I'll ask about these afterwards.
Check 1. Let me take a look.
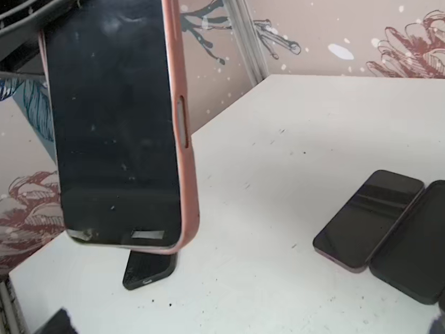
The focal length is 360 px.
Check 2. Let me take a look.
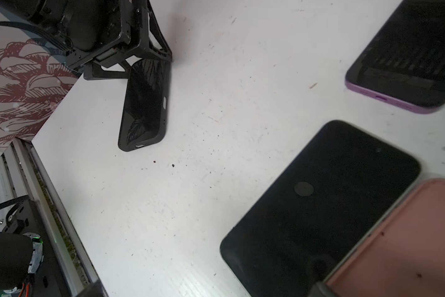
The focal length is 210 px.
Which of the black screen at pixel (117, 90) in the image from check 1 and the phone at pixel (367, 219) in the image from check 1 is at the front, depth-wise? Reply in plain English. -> When the black screen at pixel (117, 90) in the image from check 1 and the phone at pixel (367, 219) in the image from check 1 are compared by distance to the camera, the closer is the black screen.
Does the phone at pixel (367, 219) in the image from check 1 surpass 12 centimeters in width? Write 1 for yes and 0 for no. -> 0
